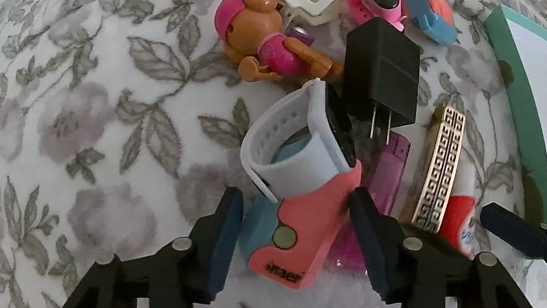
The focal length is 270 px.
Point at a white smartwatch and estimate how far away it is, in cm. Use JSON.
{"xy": [315, 106], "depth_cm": 10.5}
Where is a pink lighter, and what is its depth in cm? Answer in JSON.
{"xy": [382, 180], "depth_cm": 13.5}
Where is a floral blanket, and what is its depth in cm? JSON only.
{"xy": [101, 116], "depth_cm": 13.8}
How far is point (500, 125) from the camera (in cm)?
16.8
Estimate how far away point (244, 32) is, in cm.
13.0
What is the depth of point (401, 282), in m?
0.064
